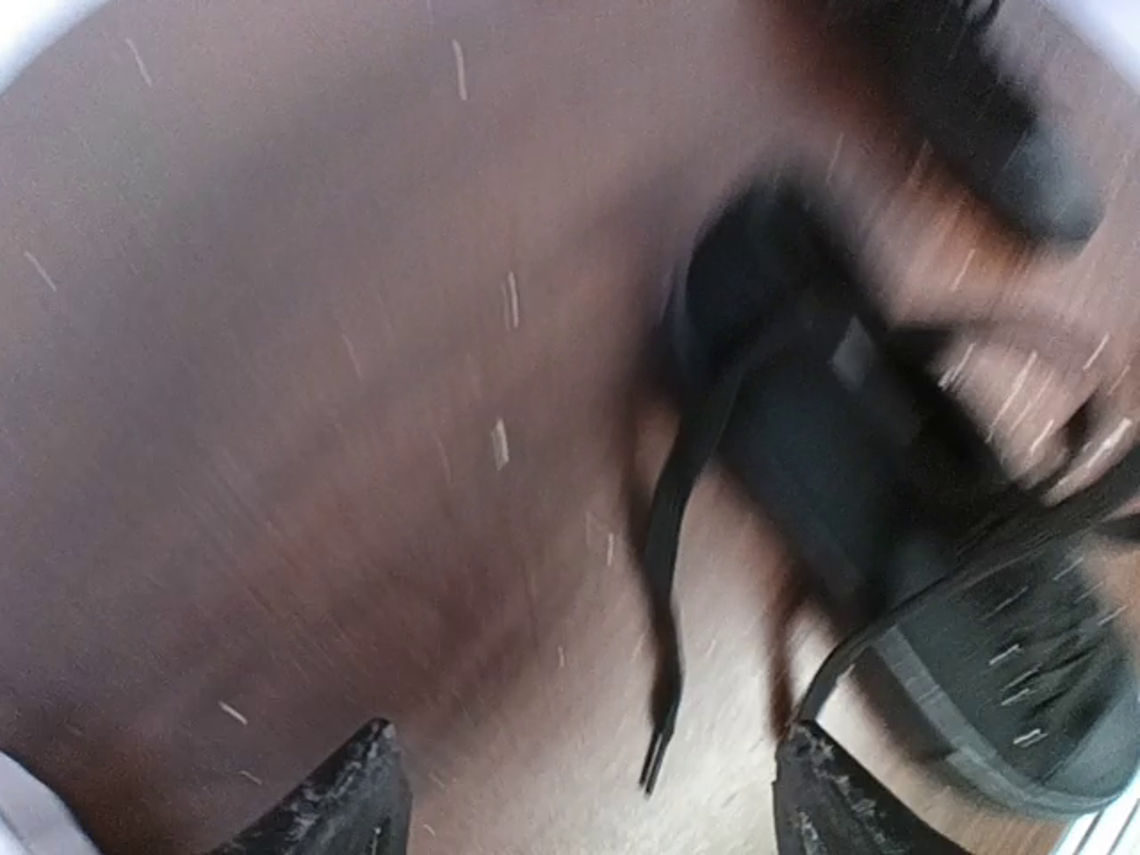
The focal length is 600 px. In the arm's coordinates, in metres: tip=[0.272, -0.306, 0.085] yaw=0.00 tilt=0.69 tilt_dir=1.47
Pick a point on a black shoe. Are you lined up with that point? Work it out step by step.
Black shoe: at (980, 116)
Spot straight below the gripper: (568, 693)
Offset right in the image ~ 0.170 m
Offset up in the image ~ 0.215 m
Image right, in the arm's axes = (cos(yaw), sin(yaw)) = (cos(0.00), sin(0.00)) = (1.000, 0.000)
Image up, in the arm's axes = (-sin(yaw), cos(yaw)) = (0.000, 1.000)
Move = offset right * image right + offset up * image up = 0.170 * (1.000, 0.000) + 0.215 * (0.000, 1.000) = (0.170, 0.215) m
Target = tip + move = (0.272, -0.306) + (0.170, 0.215) = (0.442, -0.091) m
Distance to move = sqrt(0.170**2 + 0.215**2) = 0.274 m
Lined up (within 0.02 m)? 0.274 >= 0.02, so no
